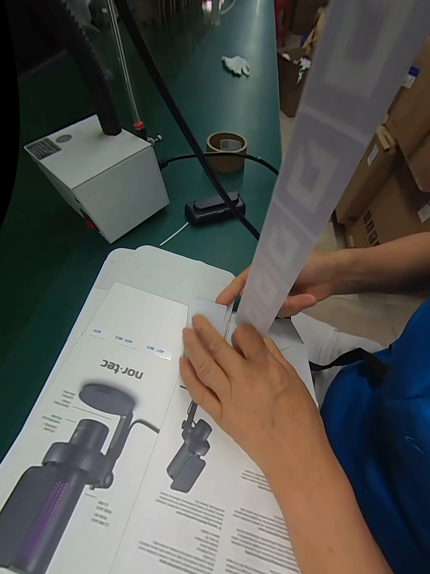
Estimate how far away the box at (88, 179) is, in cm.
34.8
